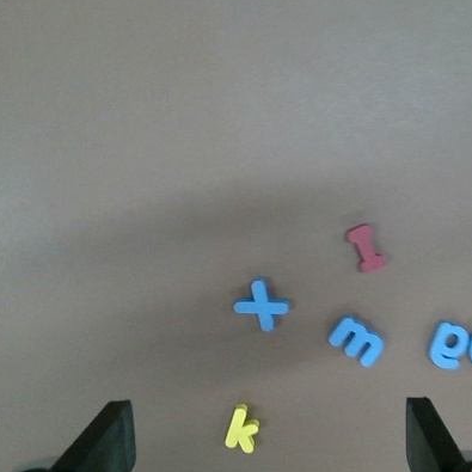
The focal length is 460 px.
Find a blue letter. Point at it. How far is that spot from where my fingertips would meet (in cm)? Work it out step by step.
Where the fingertips would meet: pixel (270, 405), depth ≈ 16.4 cm
Blue letter: pixel (443, 355), depth ≈ 33.2 cm
Forward = object depth - fingertip depth = 33.2 - 16.4 = 16.8 cm
Right of the fingertips ≈ 11.3 cm
Down from the fingertips ≈ 2.5 cm
Total distance = sqrt(forward^2 + right^2 + down^2) = sqrt(16.8^2 + 11.3^2 + 2.5^2) = 20.4 cm
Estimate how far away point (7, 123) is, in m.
0.307
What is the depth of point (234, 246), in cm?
32.2
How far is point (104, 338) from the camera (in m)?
0.335
